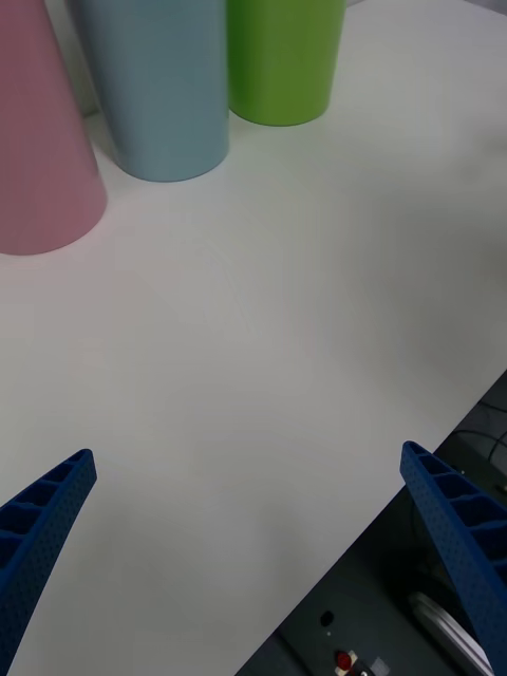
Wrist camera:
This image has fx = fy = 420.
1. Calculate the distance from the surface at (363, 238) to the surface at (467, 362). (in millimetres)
168
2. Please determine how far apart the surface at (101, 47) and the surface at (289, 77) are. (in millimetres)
233
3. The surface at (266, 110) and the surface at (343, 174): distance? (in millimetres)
145
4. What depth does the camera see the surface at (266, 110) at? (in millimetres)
547
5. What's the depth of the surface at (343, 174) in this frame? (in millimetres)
504
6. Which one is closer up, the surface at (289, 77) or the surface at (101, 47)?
surface at (101, 47)
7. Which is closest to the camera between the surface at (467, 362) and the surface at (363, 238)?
surface at (467, 362)
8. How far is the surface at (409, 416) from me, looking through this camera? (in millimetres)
332
